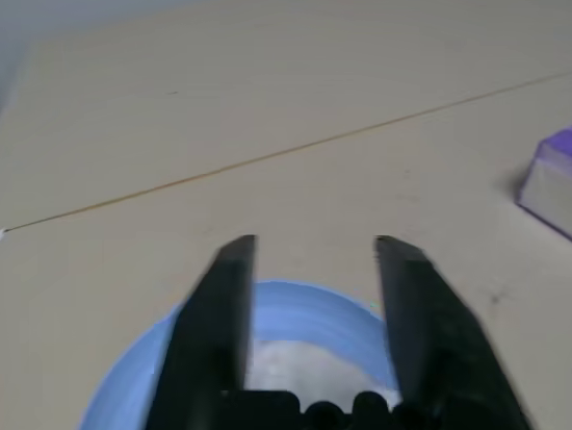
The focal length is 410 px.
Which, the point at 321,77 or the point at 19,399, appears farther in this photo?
the point at 321,77

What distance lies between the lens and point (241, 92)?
0.551 m

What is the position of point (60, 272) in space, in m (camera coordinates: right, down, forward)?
(-0.197, 0.050, 0.355)

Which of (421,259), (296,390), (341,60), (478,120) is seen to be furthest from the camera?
(341,60)

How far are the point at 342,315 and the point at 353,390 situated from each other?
45 millimetres

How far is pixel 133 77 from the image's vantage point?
63.5 cm

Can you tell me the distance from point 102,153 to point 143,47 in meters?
0.328

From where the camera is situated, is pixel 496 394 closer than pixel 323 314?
Yes

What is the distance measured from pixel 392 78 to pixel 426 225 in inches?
10.21

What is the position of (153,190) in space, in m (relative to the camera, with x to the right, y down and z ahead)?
(-0.138, -0.026, 0.426)

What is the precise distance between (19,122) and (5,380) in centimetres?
42.9

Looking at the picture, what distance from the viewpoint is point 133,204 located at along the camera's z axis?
1.340ft

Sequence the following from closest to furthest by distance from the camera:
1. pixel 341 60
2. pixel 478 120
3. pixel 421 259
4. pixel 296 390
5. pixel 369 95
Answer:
pixel 421 259
pixel 296 390
pixel 478 120
pixel 369 95
pixel 341 60

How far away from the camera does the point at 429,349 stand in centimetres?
8.1

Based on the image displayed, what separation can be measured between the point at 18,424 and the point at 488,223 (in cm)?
36.7

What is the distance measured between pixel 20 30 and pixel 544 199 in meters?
1.083

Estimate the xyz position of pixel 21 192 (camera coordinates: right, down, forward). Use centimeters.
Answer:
(-29.5, -2.5, 45.4)

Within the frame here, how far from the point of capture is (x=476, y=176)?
37.1 cm

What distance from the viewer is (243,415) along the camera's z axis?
62 millimetres

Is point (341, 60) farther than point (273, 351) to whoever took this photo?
Yes

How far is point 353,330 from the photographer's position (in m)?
0.253

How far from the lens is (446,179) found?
373mm

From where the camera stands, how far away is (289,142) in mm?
451
